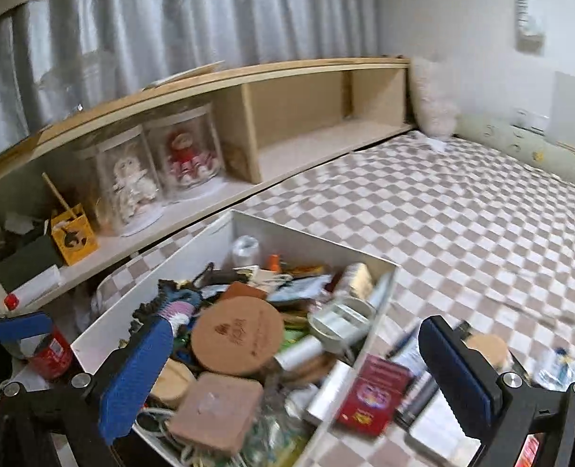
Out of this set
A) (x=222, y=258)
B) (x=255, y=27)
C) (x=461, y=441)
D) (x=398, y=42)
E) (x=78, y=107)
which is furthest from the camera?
(x=398, y=42)

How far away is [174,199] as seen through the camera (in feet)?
2.114

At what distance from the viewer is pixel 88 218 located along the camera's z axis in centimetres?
58.7

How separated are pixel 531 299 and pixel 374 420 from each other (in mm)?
361

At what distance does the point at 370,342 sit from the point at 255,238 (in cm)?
23.4

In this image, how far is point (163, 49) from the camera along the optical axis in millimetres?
664

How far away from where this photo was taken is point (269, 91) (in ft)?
2.867

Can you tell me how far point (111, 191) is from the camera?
0.526 m

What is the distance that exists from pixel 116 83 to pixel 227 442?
0.855 meters

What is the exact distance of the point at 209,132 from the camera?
0.617 metres

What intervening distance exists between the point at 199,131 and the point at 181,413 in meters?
0.576

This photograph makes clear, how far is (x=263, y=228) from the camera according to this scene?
409 mm

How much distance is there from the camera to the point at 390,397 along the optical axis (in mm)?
263

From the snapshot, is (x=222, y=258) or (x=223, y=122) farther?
(x=223, y=122)

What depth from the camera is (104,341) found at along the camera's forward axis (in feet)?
0.893

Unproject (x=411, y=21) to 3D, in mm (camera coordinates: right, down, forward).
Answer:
(574, -1003, 1014)

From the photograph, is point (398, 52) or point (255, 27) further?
point (398, 52)

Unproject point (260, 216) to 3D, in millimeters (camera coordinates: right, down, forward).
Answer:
(-56, -35, 602)

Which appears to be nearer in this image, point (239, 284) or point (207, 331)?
point (207, 331)

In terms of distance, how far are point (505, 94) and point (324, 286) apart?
1201 mm

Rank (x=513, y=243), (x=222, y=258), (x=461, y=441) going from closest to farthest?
(x=461, y=441), (x=222, y=258), (x=513, y=243)

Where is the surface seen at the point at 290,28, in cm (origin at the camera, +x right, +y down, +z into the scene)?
(0.5, -74.6, 87.0)

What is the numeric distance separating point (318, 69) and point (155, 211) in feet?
1.646
